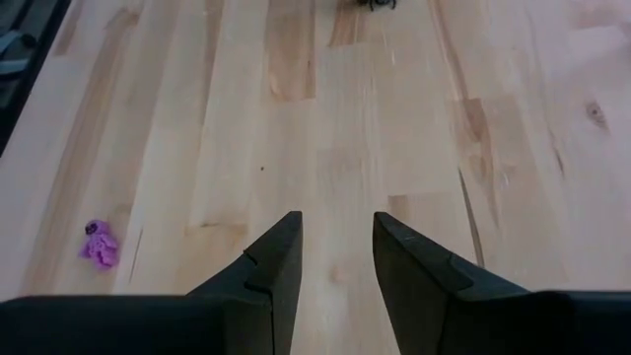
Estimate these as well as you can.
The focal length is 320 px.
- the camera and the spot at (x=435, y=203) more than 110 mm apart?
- yes
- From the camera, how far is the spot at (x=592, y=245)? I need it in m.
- 0.164 m
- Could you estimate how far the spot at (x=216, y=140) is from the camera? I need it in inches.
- 9.3 in
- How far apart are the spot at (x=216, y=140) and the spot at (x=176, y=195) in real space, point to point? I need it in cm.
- 4.8 cm
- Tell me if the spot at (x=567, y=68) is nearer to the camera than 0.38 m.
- yes
